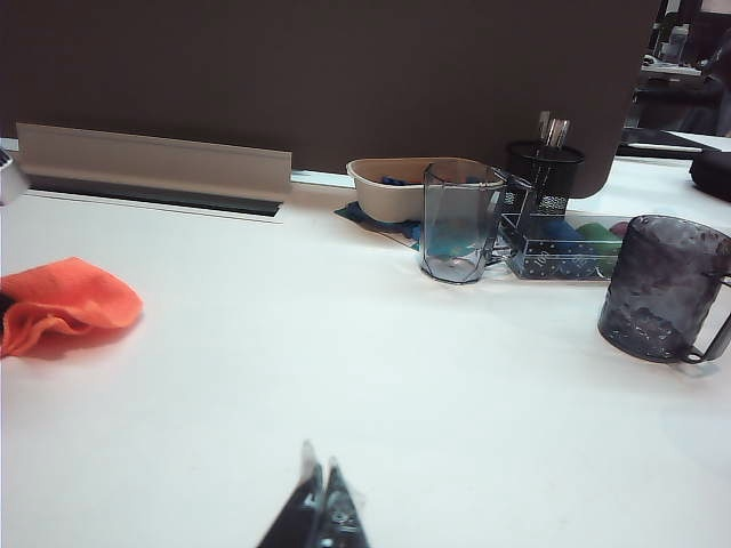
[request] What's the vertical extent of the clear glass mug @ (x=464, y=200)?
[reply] About 9.4 centimeters.
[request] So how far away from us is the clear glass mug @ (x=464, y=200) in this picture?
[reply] About 46.8 centimeters.
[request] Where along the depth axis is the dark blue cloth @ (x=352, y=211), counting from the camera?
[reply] About 63.2 centimeters.
